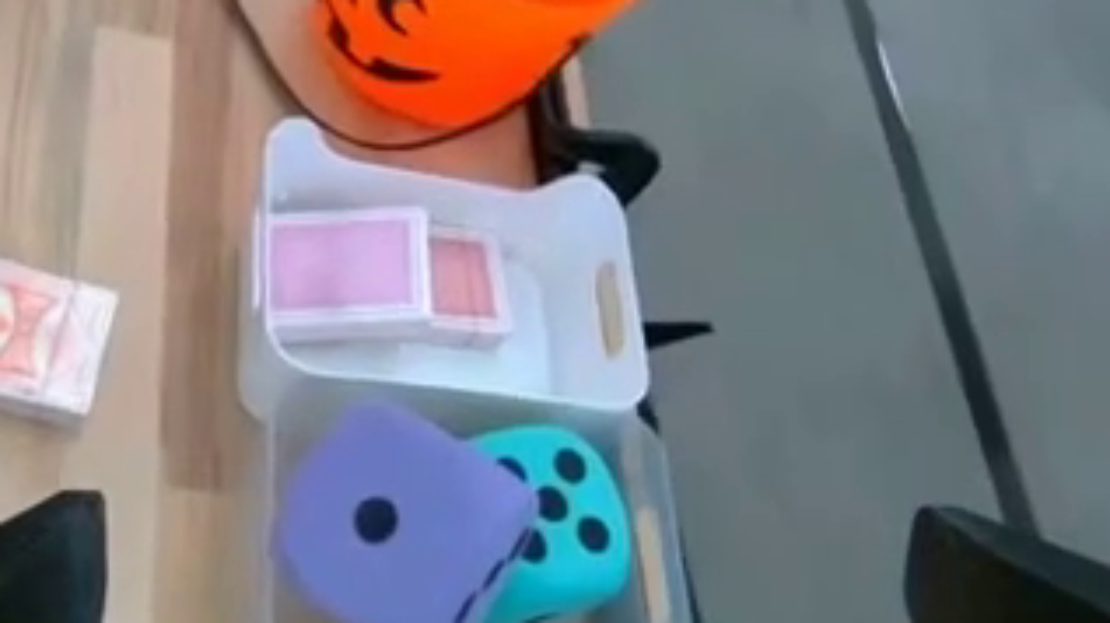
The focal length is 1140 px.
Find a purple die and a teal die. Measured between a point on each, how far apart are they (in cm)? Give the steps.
Purple die: pixel (400, 523), depth ≈ 42.3 cm
Teal die: pixel (572, 558), depth ≈ 50.0 cm
Gap across the image ≈ 8.0 cm
Depth gap = 50.0 − 42.3 = 7.7 cm
Total distance = √(gap across the image² + depth gap²) = √(8.0² + 7.7²) = 11.1 cm
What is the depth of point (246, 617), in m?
0.503
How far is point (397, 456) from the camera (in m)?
0.428
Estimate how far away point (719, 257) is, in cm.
204.1
